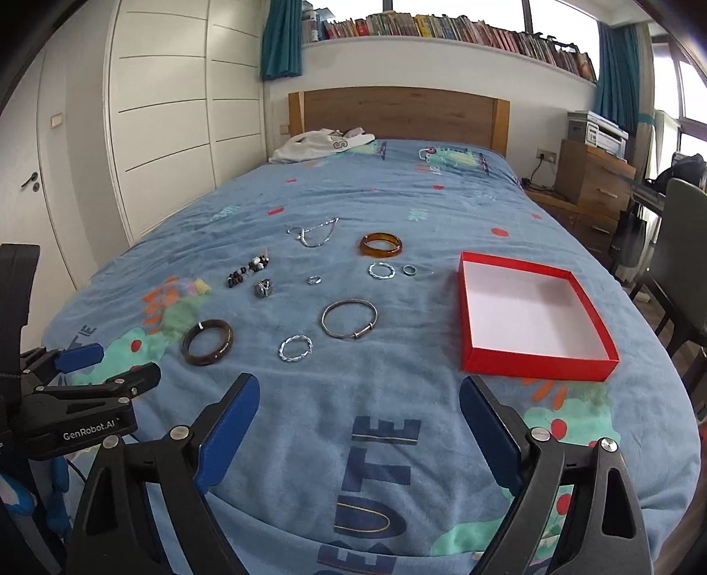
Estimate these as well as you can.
Operator: Find which of the spot at pixel (x=191, y=184) and the red box located at (x=535, y=369) lies farther from the camera.
A. the spot at pixel (x=191, y=184)
B. the red box located at (x=535, y=369)
Robot: A
Operator: For this image, determine the depth of the spot at pixel (x=556, y=167).
A. 1.454 m
B. 3.049 m
Robot: A
Operator: Find the distance between the spot at pixel (x=435, y=444) and the camera.
A. 0.427 m
B. 0.209 m
C. 0.298 m
D. 0.146 m
Robot: B
Operator: From where the camera sits, does the spot at pixel (x=545, y=137) lie nearer than the spot at pixel (x=575, y=343)?
A. No
B. Yes
Robot: A
Operator: Of the two, the spot at pixel (x=214, y=255) and the spot at pixel (x=479, y=153), which is closest to the camera?
A. the spot at pixel (x=214, y=255)
B. the spot at pixel (x=479, y=153)
Robot: A
